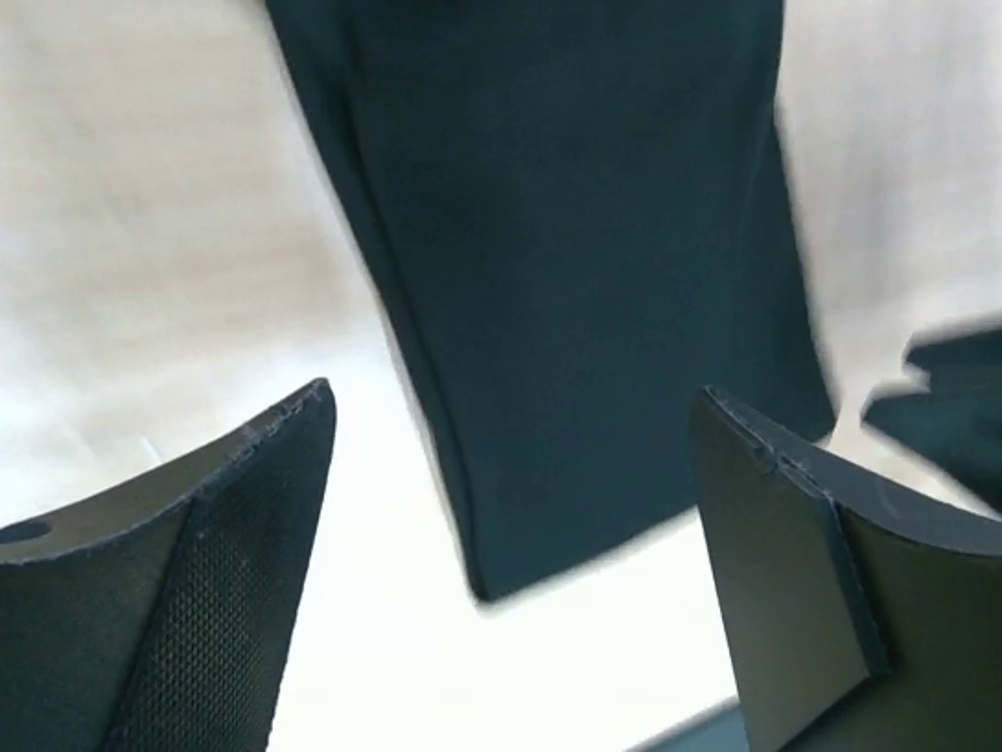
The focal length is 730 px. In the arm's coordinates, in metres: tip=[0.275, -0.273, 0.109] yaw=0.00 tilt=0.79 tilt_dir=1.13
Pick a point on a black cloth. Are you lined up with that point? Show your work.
Black cloth: pixel (533, 56)
Going straight down, the gripper lands at: (403, 321)
Error right in the picture ~ 0.043 m
Error up in the picture ~ 0.084 m
Picture right, in the arm's axes = (cos(yaw), sin(yaw)) = (cos(0.00), sin(0.00)) = (1.000, 0.000)
Picture up, in the arm's axes = (-sin(yaw), cos(yaw)) = (0.000, 1.000)
Move = error right * picture right + error up * picture up = 0.043 * (1.000, 0.000) + 0.084 * (0.000, 1.000) = (0.043, 0.084) m
Target = tip + move = (0.275, -0.273) + (0.043, 0.084) = (0.318, -0.189) m
Distance to move = sqrt(0.043**2 + 0.084**2) = 0.094 m
Lined up (within 0.02 m)? 0.094 >= 0.02, so no
